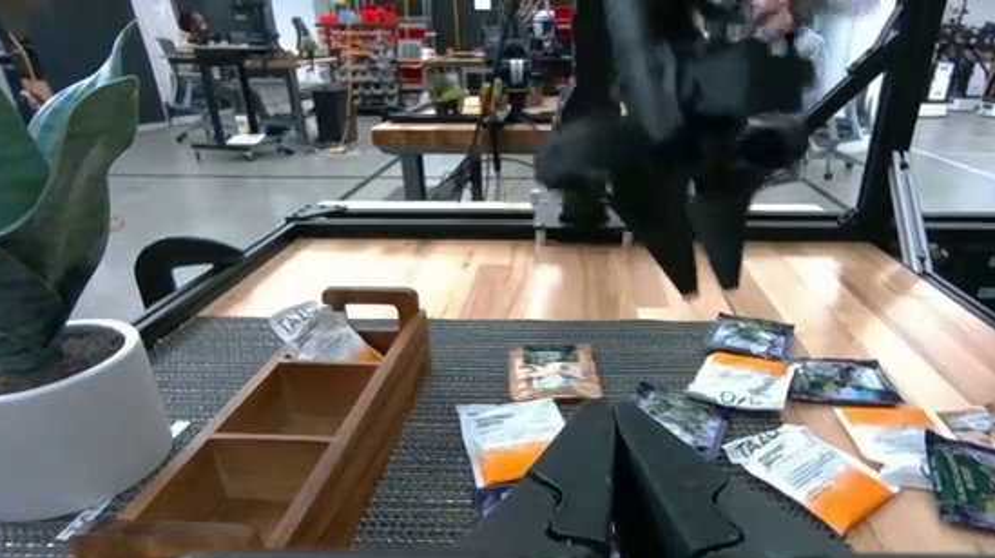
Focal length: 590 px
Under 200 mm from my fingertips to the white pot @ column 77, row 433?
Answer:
No.
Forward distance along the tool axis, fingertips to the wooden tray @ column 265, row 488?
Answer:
164 mm.
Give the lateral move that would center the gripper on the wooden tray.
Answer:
Left by 170 mm.
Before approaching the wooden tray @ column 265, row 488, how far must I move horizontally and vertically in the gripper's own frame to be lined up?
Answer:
Left by 170 mm, then down by 127 mm.
